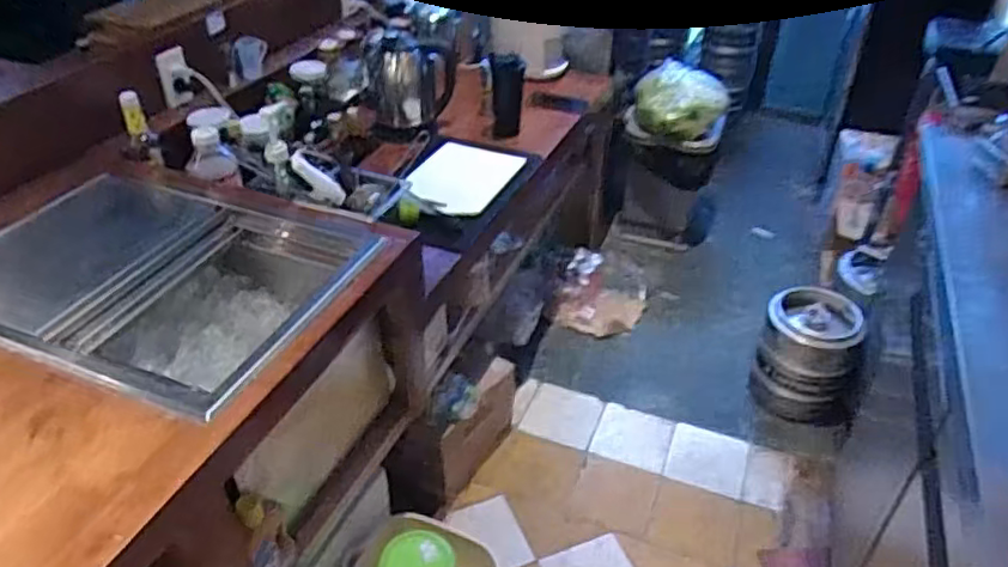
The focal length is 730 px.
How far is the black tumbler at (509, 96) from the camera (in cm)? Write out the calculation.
Edge pixels: (507, 53), (507, 138)
Physical size ≈ 20.6 cm
Apparent size = 138 − 53 = 85 px
Depth = focal length × physical size ÷ apparent size = 730 × 20.6 ÷ 85 = 176.9 cm
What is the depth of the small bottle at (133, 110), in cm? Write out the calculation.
Edge pixels: (125, 90), (139, 136)
Physical size ≈ 9.3 cm
Apparent size = √((139 − 125)² + (136 − 90)²) = 48 px
Depth = focal length × physical size ÷ apparent size = 730 × 9.3 ÷ 48 = 141.4 cm
